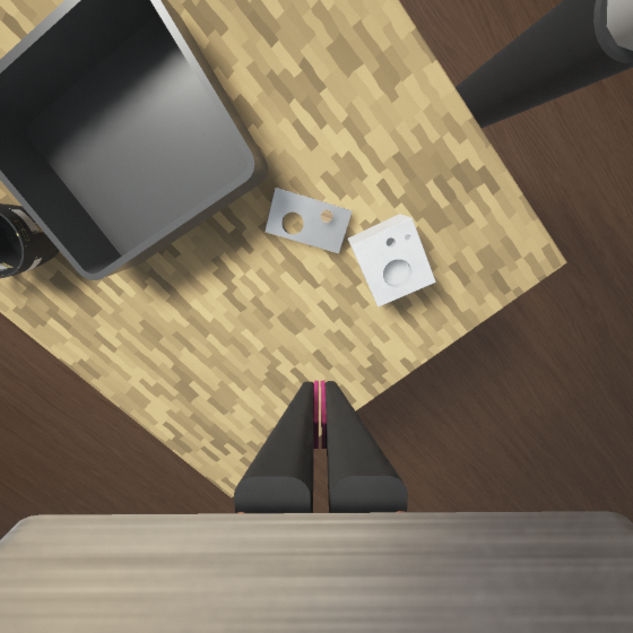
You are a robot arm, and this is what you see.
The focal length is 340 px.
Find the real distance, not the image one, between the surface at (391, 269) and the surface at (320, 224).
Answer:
9.0 cm
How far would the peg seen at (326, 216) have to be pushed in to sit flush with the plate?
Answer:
0.7 cm
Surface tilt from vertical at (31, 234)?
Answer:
2°
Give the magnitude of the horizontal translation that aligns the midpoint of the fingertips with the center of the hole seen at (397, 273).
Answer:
7.4 cm
